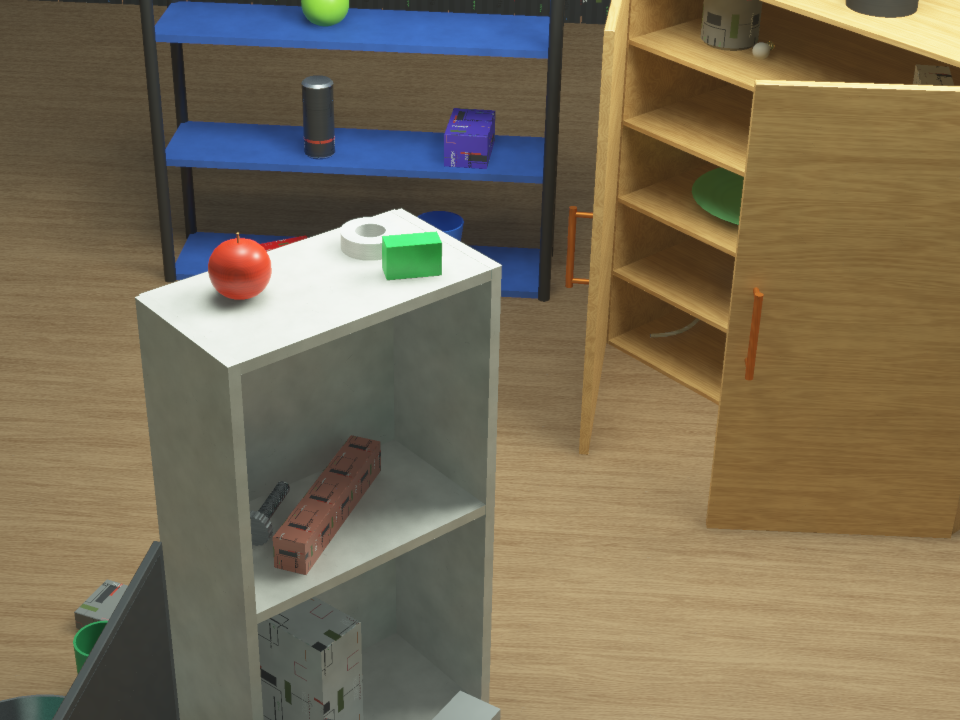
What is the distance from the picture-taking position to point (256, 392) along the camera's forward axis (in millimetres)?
1744

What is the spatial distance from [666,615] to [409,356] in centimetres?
55.1

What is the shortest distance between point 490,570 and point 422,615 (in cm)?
17.7

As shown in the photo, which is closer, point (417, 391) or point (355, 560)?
point (355, 560)

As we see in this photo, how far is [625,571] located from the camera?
7.226 feet

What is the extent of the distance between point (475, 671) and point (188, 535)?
44.0 cm

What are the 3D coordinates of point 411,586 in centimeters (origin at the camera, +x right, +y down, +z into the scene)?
(-8.4, 27.7, 199.7)

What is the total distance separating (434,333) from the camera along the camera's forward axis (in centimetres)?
177.6

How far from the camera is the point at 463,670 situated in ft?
6.442

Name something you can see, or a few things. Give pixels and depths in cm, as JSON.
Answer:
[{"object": "block", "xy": [412, 255], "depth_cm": 162.2}]

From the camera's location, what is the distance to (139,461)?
2.405 meters

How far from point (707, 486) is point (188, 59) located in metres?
1.983

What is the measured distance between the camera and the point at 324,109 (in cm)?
273.3

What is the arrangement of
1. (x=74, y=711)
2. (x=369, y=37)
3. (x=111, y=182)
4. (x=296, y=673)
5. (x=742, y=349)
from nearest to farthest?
(x=74, y=711) → (x=296, y=673) → (x=742, y=349) → (x=369, y=37) → (x=111, y=182)

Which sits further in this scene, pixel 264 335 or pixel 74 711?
pixel 264 335

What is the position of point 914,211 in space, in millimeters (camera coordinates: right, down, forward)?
(539, -184, 2023)

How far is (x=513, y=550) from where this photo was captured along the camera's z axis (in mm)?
2238

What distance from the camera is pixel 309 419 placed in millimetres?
1812
